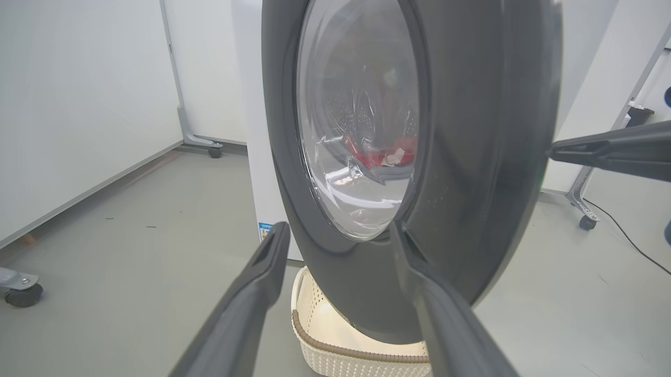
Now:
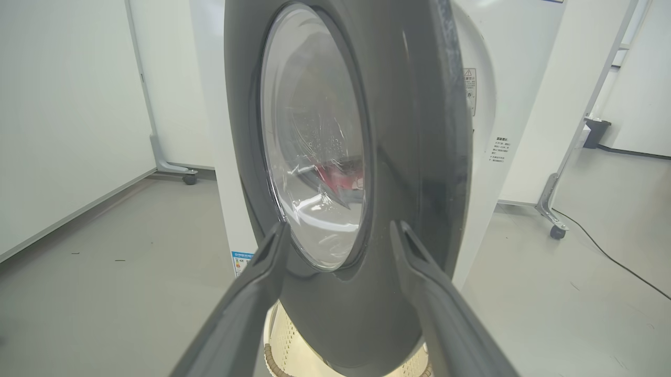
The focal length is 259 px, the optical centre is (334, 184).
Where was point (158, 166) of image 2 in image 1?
[185, 139]
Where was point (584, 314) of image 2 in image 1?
[610, 307]
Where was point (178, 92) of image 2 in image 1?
[205, 65]
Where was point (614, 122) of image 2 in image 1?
[657, 111]
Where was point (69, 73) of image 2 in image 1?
[101, 43]
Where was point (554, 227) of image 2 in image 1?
[585, 217]
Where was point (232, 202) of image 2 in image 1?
[260, 175]
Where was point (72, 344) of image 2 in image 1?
[109, 301]
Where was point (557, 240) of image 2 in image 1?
[586, 231]
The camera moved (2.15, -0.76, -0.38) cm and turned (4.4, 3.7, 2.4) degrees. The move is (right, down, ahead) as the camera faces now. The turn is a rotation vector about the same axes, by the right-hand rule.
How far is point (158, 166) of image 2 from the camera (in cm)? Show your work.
In image 1: (185, 139)
Lens distortion: small
With the camera's turn undone = (185, 139) rotated by (-4.4, -3.7, -2.4) degrees = (162, 165)
Parallax in x = 162 - 158 = 4 px, too small to triangulate
Depth ≈ 116.1 cm
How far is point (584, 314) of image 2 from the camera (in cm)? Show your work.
In image 1: (610, 307)
Lens distortion: too large to triangulate
Depth ≈ 64.7 cm
